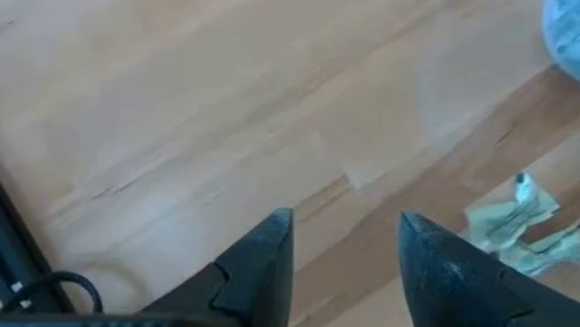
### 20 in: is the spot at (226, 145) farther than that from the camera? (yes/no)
no

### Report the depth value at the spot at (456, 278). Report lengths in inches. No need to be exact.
3 in

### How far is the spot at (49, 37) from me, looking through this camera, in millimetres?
259 mm

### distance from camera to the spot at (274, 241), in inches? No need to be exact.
3 in

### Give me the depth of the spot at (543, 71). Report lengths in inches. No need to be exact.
10 in

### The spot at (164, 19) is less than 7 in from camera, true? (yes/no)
no

